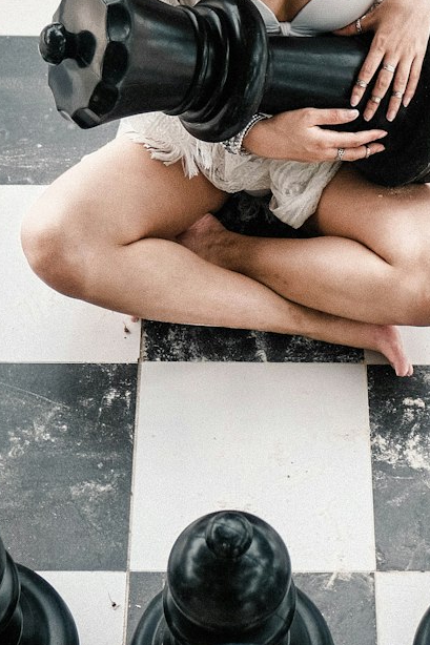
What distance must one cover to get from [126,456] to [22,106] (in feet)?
2.16

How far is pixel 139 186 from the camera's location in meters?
1.76

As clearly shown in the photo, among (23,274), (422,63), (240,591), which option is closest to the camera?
(240,591)

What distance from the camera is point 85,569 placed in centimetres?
166

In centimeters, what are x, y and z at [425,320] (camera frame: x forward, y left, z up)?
(176, -29, 0)

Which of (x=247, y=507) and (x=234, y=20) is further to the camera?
(x=247, y=507)

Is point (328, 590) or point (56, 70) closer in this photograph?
point (56, 70)

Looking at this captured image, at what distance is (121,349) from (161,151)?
293 millimetres

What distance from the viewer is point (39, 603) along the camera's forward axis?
155 cm

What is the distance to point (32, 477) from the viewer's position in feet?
5.70

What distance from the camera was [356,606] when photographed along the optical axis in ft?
5.34

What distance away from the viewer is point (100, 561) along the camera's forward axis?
1669 millimetres

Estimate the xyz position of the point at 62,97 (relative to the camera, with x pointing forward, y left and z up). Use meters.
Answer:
(1.28, 0.15, 0.22)

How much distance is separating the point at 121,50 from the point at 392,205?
642 mm

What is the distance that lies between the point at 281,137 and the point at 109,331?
1.44ft

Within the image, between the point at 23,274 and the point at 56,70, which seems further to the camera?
the point at 23,274

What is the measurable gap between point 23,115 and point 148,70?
2.92ft

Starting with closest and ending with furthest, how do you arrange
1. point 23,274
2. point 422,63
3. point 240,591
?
point 240,591 → point 422,63 → point 23,274

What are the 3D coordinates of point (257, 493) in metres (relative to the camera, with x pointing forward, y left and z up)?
(1.72, -0.06, -0.23)

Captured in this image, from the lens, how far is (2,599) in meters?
1.40

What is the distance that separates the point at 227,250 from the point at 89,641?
59 cm

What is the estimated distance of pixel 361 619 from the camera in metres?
1.62

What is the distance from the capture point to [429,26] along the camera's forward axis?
5.23 feet
